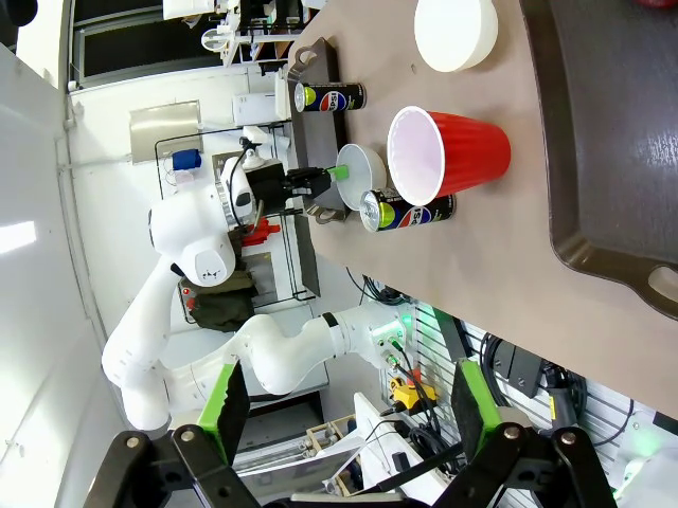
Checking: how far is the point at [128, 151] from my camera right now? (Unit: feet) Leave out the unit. 11.9
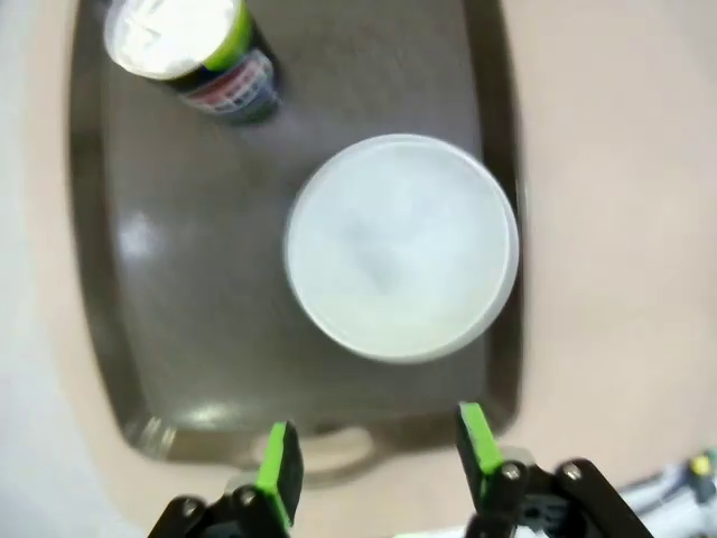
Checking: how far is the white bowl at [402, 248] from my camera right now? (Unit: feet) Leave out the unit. 0.7
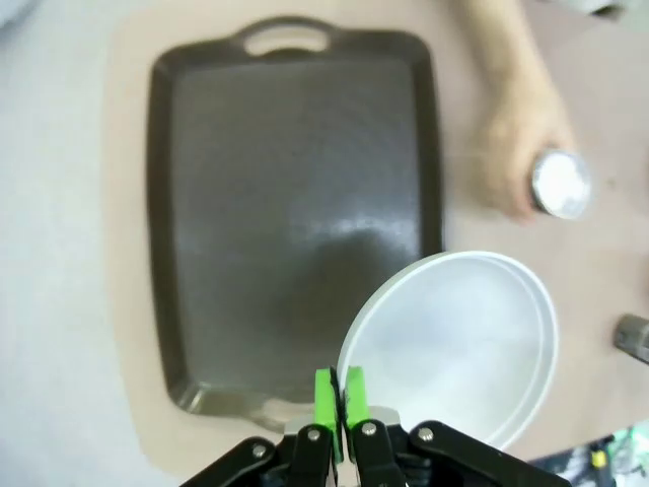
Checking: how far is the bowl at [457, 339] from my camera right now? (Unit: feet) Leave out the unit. 0.5
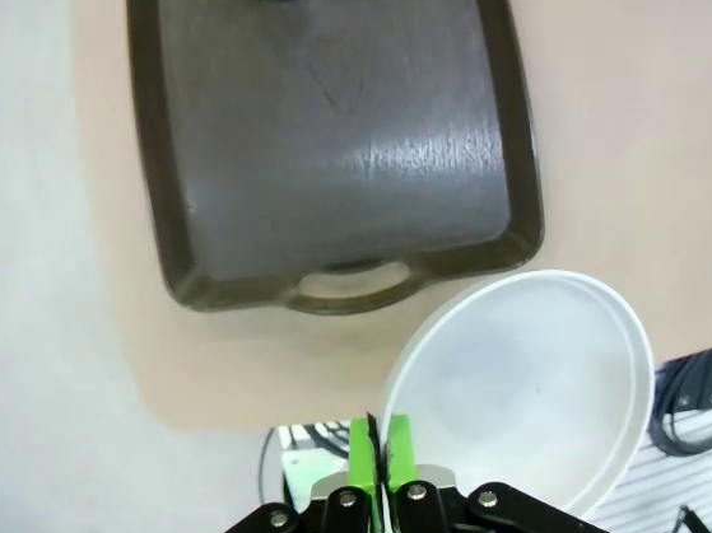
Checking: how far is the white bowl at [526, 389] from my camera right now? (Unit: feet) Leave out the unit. 0.5
